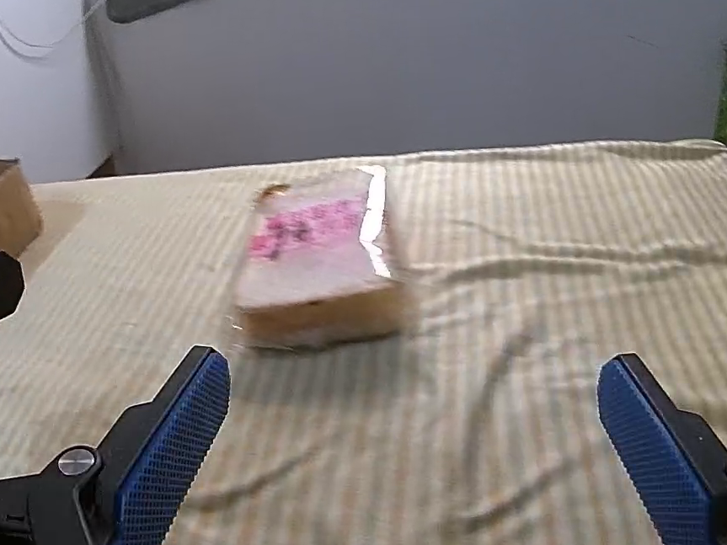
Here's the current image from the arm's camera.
<question>To drag the striped cover at (575, 356) across to the wrapped snack pack at (318, 268), does it go up or down in the image?
1) up
2) down</question>
<answer>1) up</answer>
<question>Can you confirm whether the wrapped snack pack at (318, 268) is narrower than 7 inches?
1) No
2) Yes</question>
<answer>2) Yes</answer>
<question>Which way across the photo must the wrapped snack pack at (318, 268) be dragged so that it reaches the striped cover at (575, 356)? Pick right or left.
1) right
2) left</question>
<answer>1) right</answer>
